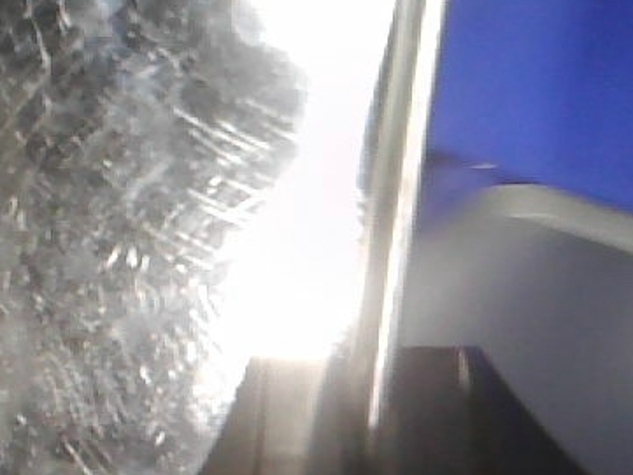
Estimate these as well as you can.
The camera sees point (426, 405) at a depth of 4 in.
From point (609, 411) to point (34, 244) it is 11 in.
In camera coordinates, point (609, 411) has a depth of 14 in.
